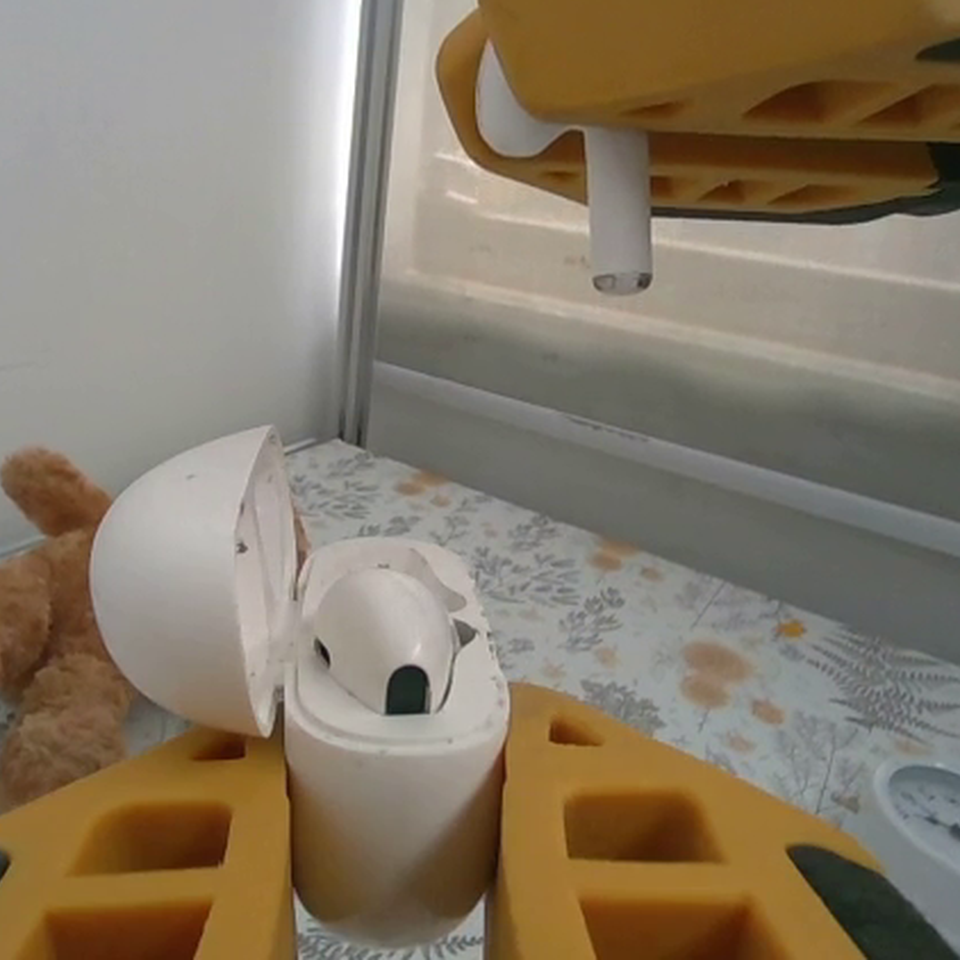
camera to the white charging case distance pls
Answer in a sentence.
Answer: The camera is 7.5 centimeters from the white charging case.
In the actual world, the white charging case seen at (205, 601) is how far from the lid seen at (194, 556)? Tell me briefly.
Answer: About 0.4 centimeters apart.
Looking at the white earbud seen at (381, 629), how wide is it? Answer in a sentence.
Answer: It measures about 1.3 centimeters.
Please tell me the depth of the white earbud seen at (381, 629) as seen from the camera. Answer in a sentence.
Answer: The camera is 7.9 centimeters from the white earbud seen at (381, 629).
